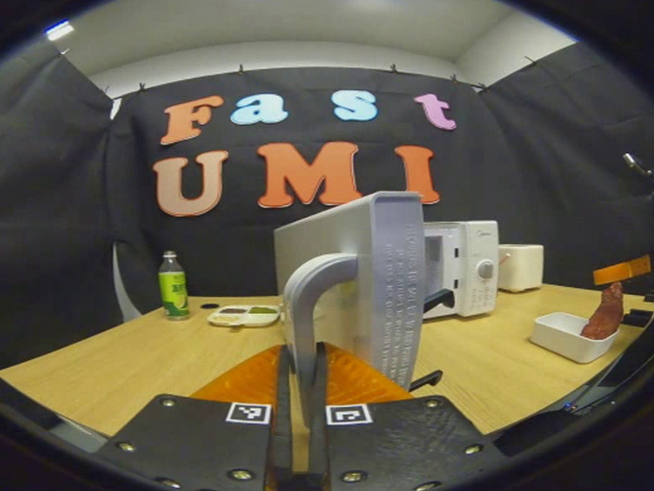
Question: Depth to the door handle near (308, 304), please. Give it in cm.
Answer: Looks like 11.7 cm.

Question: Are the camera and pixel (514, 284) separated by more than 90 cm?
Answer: no

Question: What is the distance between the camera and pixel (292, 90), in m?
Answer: About 0.962 m from the camera.

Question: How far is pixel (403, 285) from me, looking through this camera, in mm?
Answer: Estimated at 124 mm.

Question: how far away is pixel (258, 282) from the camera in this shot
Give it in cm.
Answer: Close to 93.5 cm.

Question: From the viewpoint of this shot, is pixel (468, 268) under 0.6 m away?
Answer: yes

